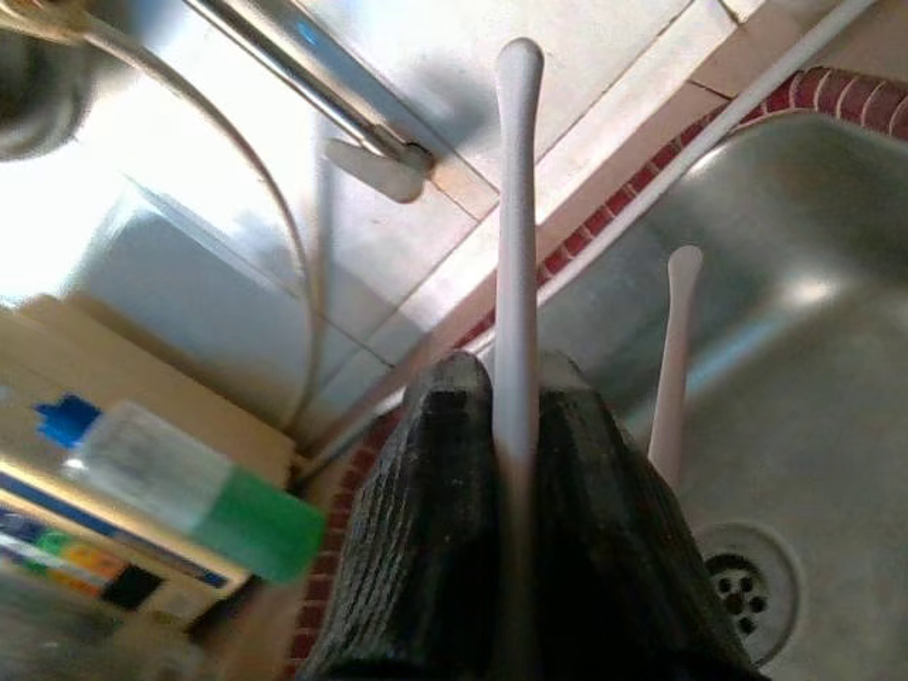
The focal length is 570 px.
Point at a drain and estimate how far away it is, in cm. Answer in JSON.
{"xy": [748, 563], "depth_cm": 32.6}
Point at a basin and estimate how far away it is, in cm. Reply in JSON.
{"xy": [792, 490], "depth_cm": 32.9}
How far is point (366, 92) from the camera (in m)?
0.411
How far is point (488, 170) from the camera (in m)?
0.437
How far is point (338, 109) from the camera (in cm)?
39.0
